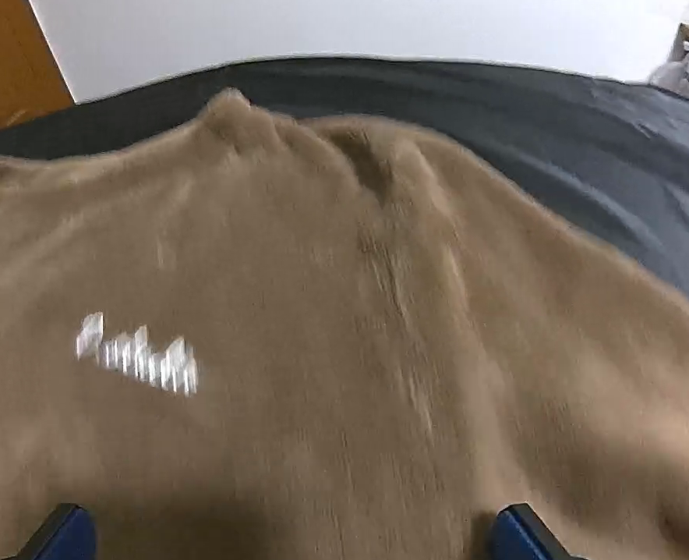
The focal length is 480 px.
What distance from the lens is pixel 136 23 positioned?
1331 mm

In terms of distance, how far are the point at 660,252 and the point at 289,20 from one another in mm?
1403

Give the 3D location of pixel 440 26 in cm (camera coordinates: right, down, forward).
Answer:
(30.4, -77.1, 128.8)

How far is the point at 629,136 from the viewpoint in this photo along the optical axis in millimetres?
274

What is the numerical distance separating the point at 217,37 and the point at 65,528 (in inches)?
61.85

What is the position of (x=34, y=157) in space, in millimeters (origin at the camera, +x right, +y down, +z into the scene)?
(-278, -125, 366)

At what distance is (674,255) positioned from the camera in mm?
193

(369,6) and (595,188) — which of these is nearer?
(595,188)

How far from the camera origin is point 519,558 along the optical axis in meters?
0.087

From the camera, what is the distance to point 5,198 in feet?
0.817

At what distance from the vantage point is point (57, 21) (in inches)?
51.93

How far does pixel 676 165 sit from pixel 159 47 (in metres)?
1.575

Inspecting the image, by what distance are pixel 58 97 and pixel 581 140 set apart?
1921mm

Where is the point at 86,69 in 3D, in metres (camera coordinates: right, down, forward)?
(-0.898, -0.814, 1.451)

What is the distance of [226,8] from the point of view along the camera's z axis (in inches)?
50.99

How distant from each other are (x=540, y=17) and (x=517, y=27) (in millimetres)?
83

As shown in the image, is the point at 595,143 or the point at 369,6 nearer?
the point at 595,143

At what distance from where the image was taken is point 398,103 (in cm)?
32.0

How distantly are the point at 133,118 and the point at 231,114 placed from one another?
17.1 centimetres

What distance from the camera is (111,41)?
4.530ft
